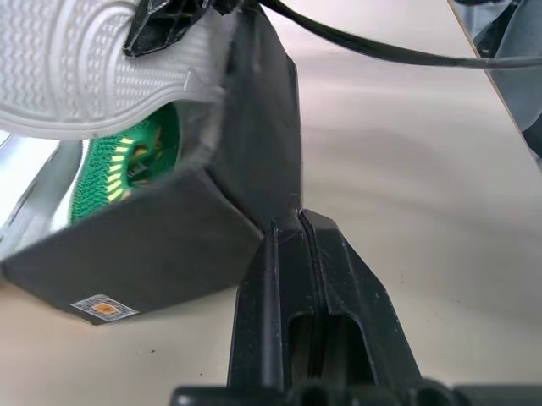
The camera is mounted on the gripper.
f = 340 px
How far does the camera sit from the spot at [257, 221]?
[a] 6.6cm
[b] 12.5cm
b
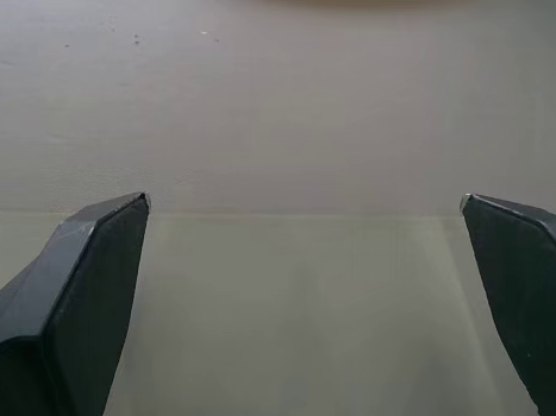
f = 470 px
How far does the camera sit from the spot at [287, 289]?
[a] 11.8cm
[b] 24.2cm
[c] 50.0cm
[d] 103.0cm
a
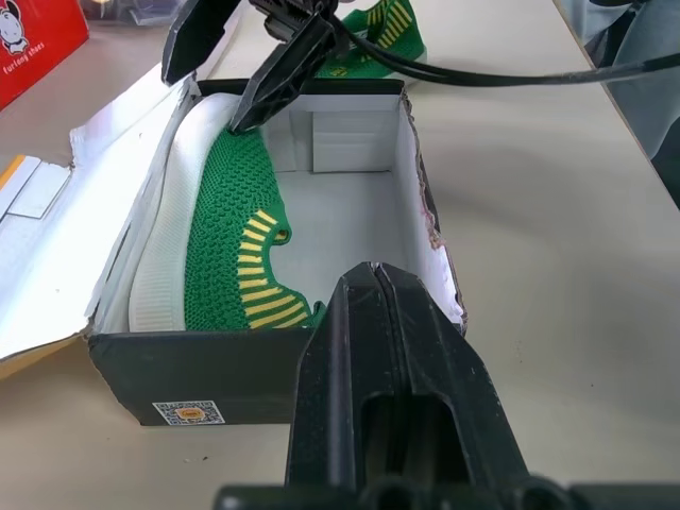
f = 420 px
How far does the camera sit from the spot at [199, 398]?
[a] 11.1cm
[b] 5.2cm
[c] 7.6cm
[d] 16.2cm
d
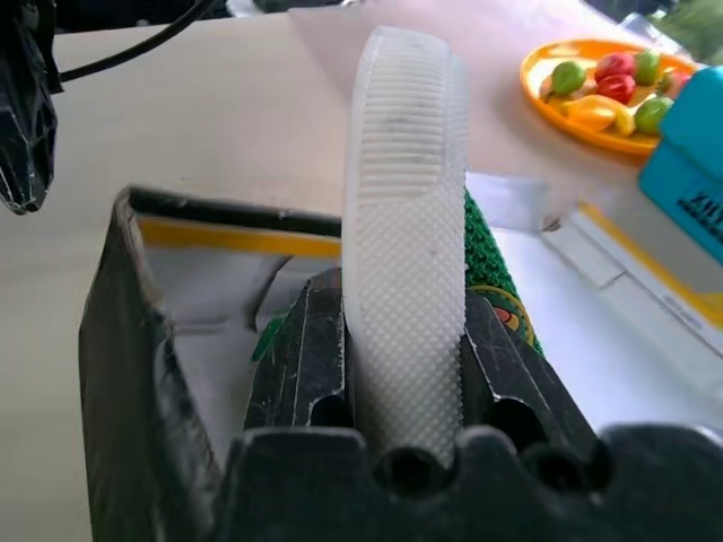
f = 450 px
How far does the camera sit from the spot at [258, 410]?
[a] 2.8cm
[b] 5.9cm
b
